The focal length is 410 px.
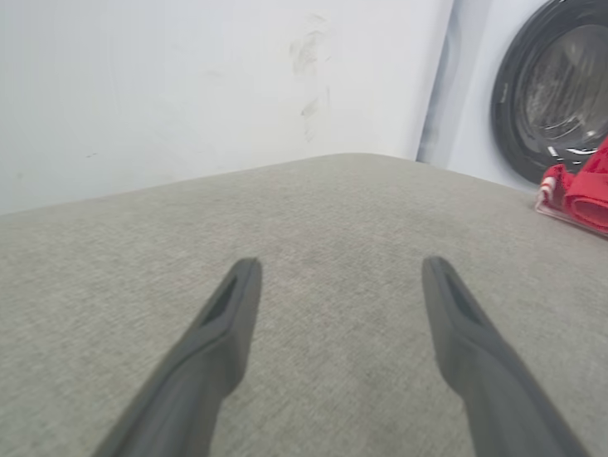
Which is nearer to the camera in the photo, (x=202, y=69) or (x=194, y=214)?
(x=194, y=214)

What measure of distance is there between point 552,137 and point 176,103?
2.425 feet

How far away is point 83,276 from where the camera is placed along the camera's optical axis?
0.619ft

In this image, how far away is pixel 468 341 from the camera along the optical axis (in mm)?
73

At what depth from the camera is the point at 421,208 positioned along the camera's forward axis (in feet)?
0.960

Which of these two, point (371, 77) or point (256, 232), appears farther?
point (371, 77)

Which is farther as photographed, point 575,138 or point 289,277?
point 575,138

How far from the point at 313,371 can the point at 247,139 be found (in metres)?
0.528

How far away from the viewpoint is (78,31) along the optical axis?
425mm

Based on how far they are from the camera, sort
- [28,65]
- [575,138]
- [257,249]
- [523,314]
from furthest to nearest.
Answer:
[575,138] → [28,65] → [257,249] → [523,314]

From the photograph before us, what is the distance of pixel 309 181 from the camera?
31.8 centimetres

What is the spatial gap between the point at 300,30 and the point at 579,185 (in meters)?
0.478

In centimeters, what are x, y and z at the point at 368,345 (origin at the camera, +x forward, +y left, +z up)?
(15.5, -2.5, -4.5)

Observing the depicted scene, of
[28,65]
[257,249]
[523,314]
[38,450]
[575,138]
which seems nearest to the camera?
[38,450]

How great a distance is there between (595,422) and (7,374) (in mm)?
198

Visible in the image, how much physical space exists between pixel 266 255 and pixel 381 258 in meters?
0.061

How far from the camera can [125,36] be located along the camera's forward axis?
459mm

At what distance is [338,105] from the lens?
764mm

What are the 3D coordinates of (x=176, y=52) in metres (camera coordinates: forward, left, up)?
(0.505, 0.149, 0.208)

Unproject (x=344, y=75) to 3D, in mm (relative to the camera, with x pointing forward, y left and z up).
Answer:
(751, -77, 284)

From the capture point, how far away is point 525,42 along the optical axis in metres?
0.769

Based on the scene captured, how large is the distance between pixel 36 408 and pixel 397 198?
9.75 inches

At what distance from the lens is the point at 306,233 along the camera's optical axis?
0.773 feet
